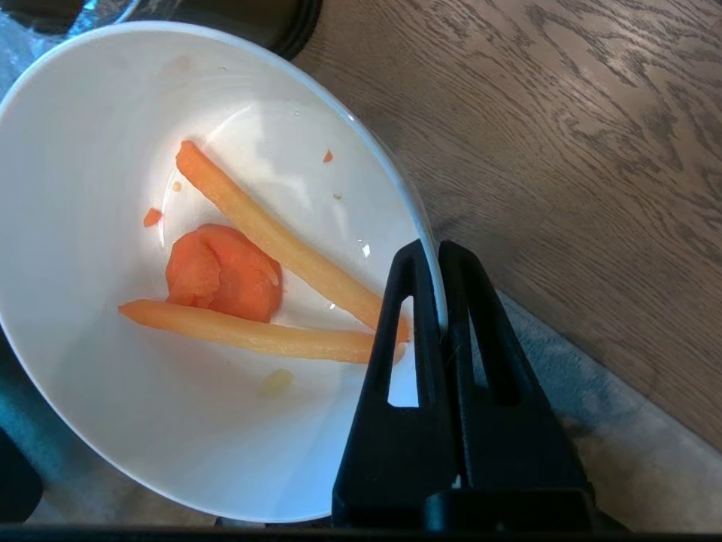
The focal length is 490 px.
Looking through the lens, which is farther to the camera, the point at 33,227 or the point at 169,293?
the point at 169,293

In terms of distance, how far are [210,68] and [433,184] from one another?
1.873 feet

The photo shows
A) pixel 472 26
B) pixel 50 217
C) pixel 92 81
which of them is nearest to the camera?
pixel 92 81

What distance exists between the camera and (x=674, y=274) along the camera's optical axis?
0.618 meters

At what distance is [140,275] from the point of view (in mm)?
160

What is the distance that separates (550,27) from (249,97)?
55.8 cm

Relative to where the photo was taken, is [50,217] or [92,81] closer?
[92,81]

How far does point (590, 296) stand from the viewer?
66.0 centimetres

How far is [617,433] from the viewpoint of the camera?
71.9 centimetres

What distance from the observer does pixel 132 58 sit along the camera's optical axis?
4.35 inches

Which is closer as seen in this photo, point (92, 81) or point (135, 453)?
point (92, 81)

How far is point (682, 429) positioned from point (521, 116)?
0.524m

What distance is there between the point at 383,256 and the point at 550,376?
658 millimetres

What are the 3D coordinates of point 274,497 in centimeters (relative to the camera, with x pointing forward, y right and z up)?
(13.1, -2.3, -6.1)

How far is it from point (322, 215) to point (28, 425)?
1235 mm

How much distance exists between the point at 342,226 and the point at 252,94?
0.043 m

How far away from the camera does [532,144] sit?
615 millimetres

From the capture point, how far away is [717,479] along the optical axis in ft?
2.292

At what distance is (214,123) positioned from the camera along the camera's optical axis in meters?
0.142

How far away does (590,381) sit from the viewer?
70.3cm

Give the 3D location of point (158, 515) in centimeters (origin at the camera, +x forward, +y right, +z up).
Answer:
(106.9, -43.3, -52.5)

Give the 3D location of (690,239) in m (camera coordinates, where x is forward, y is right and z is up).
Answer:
(0.597, 0.430, 0.041)

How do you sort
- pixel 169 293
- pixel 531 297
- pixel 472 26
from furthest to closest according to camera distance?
pixel 531 297 > pixel 472 26 > pixel 169 293
